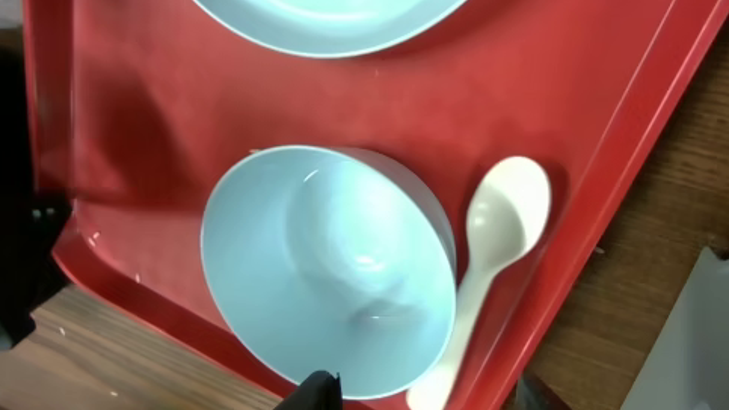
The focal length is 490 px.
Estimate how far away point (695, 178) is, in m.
0.191
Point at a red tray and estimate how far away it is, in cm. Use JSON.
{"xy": [545, 76], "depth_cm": 19.3}
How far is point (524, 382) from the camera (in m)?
0.087
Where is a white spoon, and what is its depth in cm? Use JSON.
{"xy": [509, 207], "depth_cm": 20.8}
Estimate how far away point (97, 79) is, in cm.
26.4
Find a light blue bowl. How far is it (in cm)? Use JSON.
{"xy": [328, 241], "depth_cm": 25.0}
